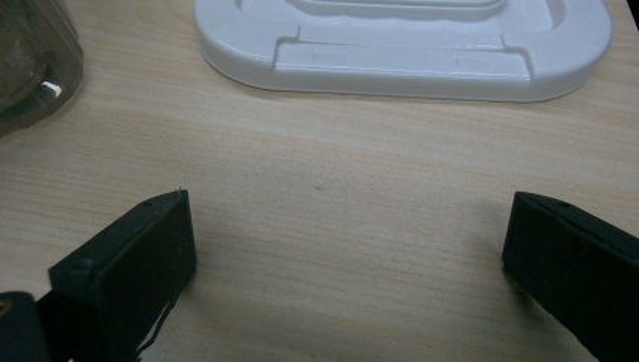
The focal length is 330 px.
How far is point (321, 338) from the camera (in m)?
0.088
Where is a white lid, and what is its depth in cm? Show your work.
Pixel: (466, 49)
Edge pixels: (202, 50), (605, 50)
Span in the image = 605 - 202 = 403 px
True span: about 15.2 cm
Distance from the camera = focal length * true span / span in the image = 330 * 15.2 / 403 = 12.4 cm
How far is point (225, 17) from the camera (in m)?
0.129
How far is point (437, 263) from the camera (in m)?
0.097
